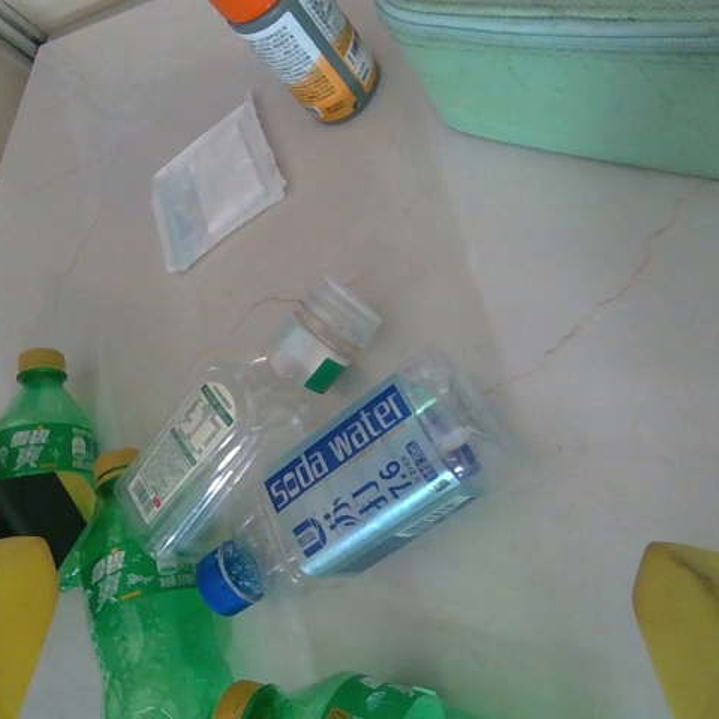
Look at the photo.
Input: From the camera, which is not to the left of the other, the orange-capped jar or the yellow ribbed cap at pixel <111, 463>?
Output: The orange-capped jar
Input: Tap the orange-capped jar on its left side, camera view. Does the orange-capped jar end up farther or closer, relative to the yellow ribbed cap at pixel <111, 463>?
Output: Farther
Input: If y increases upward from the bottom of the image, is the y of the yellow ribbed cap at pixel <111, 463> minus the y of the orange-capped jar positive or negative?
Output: Negative
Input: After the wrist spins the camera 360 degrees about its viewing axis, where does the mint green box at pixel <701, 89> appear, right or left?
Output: Right
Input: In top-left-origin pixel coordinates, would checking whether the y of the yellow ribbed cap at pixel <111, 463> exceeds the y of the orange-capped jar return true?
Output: Yes
